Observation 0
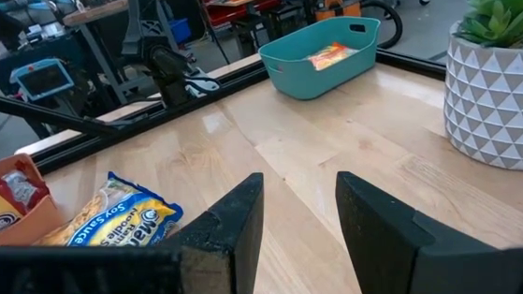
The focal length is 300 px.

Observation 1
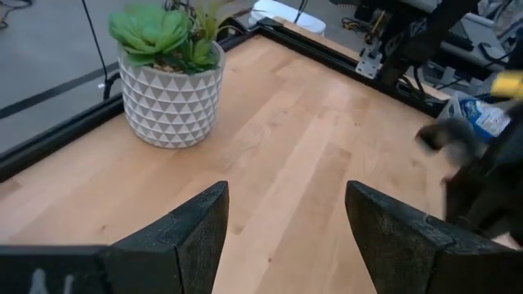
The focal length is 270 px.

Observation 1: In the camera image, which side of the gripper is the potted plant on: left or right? left
